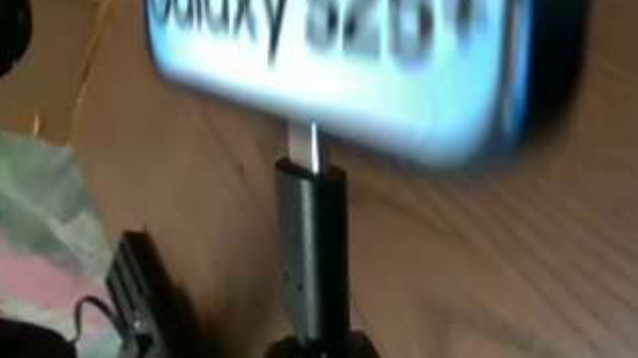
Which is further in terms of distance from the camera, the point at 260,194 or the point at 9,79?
the point at 9,79

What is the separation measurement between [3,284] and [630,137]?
98.4cm

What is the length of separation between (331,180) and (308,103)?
0.02 metres

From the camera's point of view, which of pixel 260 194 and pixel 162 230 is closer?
pixel 260 194

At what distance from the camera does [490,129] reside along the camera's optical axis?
4.8cm

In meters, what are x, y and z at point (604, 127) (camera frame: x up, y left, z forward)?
(0.021, -0.113, 0.261)

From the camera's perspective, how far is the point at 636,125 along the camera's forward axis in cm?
25.1

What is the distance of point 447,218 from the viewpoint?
0.32m

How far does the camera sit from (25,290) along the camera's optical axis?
102.2 cm

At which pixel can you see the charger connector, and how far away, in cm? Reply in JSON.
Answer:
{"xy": [312, 246], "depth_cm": 8.7}

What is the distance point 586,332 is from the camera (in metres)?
0.26

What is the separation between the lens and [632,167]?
250 mm

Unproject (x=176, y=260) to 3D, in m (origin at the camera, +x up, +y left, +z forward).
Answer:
(-0.070, 0.123, 0.562)

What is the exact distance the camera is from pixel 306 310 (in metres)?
0.09

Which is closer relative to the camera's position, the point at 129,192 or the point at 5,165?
the point at 129,192

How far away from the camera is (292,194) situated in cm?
8.6

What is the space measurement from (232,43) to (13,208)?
98.7 cm

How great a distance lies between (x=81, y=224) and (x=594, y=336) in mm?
899
